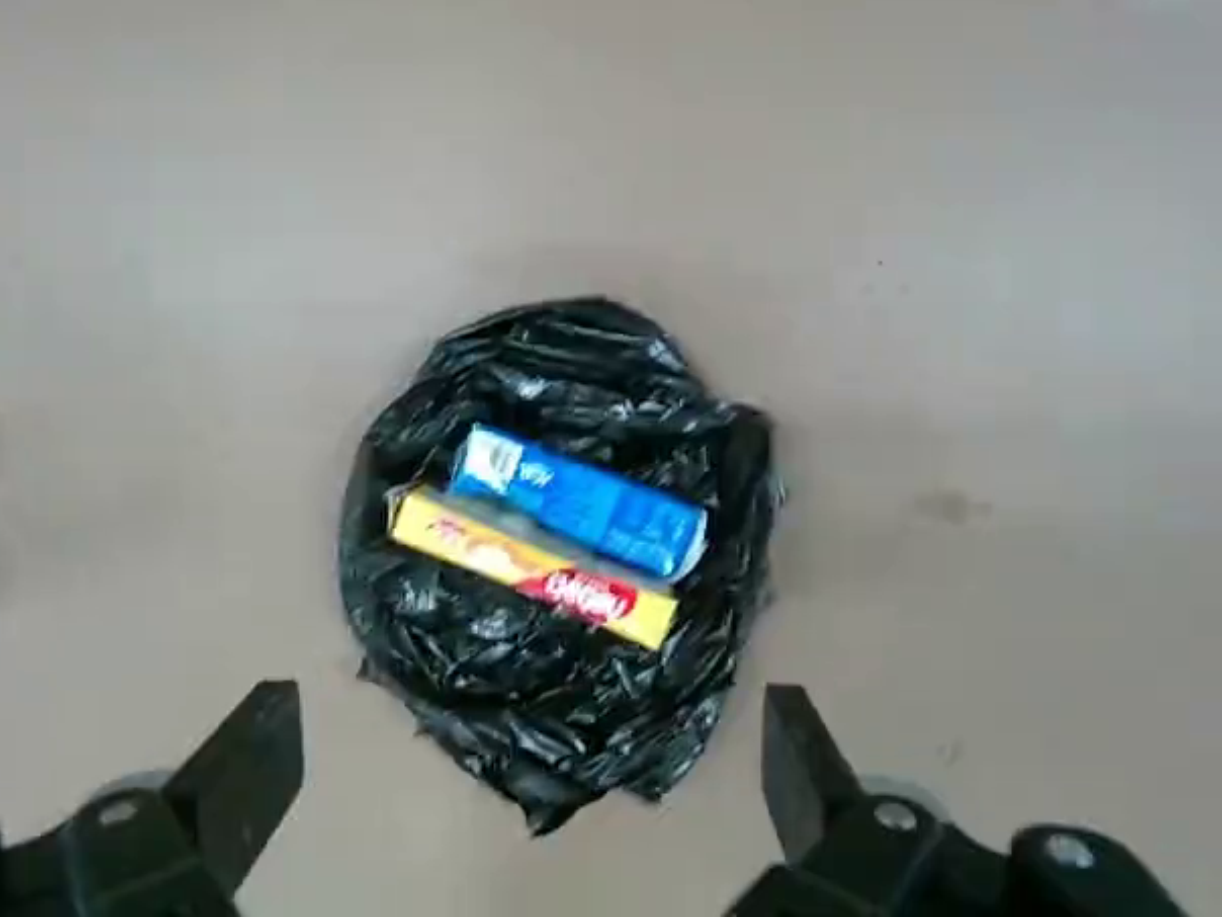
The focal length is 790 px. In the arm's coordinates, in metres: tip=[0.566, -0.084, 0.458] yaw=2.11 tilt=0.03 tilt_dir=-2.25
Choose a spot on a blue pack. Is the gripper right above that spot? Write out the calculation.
Blue pack: at (626, 521)
Where the gripper would land: (583, 453)
Gap right in the image ≈ 0.030 m
Gap up in the image ≈ -0.045 m
Image right, in the arm's axes = (cos(yaw), sin(yaw)) = (cos(2.11), sin(2.11)) = (-0.513, 0.858)
Image up, in the arm's axes = (-sin(yaw), cos(yaw)) = (-0.858, -0.513)
Move = gap right × image right + gap up × image up = 0.030 × (-0.513, 0.858) + (-0.045) × (-0.858, -0.513) = (0.023, 0.049) m
Target = tip + move = (0.566, -0.084) + (0.023, 0.049) = (0.589, -0.035) m
Distance to move = √(0.023² + 0.049²) = 0.054 m
Lined up (within 0.02 m)? 0.054 ≥ 0.02, so no
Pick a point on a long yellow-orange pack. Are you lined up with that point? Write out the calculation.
Long yellow-orange pack: at (474, 537)
Where the gripper would land: (583, 453)
Gap right in the image ≈ -0.072 m
Gap up in the image ≈ -0.049 m
Image right, in the arm's axes = (cos(yaw), sin(yaw)) = (cos(2.11), sin(2.11)) = (-0.513, 0.858)
Image up, in the arm's axes = (-sin(yaw), cos(yaw)) = (-0.858, -0.513)
Move = gap right × image right + gap up × image up = -0.072 × (-0.513, 0.858) + (-0.049) × (-0.858, -0.513) = (0.079, -0.037) m
Target = tip + move = (0.566, -0.084) + (0.079, -0.037) = (0.645, -0.121) m
Distance to move = √(0.079² + (-0.037)²) = 0.087 m
Lined up (within 0.02 m)? 0.087 ≥ 0.02, so no
